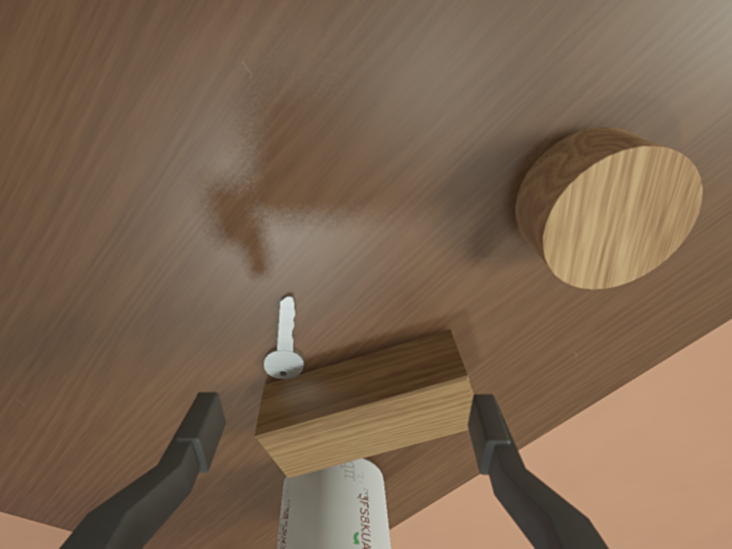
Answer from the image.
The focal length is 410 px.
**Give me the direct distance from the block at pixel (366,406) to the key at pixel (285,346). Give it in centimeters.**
I get 5.1 centimetres.

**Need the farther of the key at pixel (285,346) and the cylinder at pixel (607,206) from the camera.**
I'd go with the key.

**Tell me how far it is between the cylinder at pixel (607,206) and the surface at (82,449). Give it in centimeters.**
Estimated: 30.2 centimetres.

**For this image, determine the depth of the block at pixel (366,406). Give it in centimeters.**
Looks like 19.0 centimetres.

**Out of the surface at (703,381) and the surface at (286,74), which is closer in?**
The surface at (286,74) is nearer the lens.

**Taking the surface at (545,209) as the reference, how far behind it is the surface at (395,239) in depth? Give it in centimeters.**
Around 3.0 centimetres, I think.

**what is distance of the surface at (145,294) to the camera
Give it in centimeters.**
It's 18.9 centimetres away.

